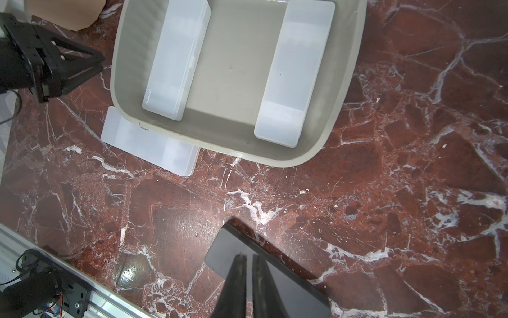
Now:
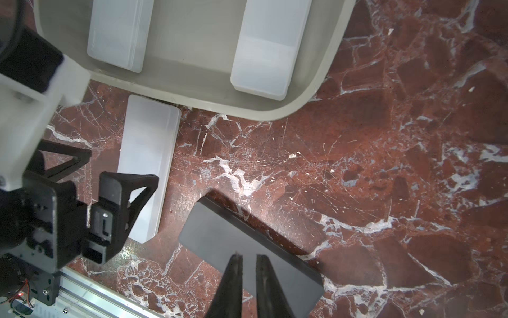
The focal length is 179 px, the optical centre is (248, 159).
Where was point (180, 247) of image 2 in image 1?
[203, 268]
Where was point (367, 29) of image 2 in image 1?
[359, 97]
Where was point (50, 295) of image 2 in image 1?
[81, 309]
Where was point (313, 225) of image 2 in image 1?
[320, 252]
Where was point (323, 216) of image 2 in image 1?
[329, 245]
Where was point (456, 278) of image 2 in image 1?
[448, 306]
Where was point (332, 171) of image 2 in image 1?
[335, 206]
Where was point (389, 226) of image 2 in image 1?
[386, 255]
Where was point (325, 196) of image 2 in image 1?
[330, 227]
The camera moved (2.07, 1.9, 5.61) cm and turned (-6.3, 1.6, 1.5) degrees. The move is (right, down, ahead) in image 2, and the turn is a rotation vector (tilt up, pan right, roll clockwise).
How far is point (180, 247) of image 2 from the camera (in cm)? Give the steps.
Match in image 1: (203, 268)
Lens distortion: small, but non-square pixels can throw off triangulation
Depth ≈ 28.5 cm
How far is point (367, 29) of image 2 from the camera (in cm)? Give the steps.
Match in image 1: (359, 97)
Lens distortion: small, but non-square pixels can throw off triangulation
Depth ≈ 20.3 cm
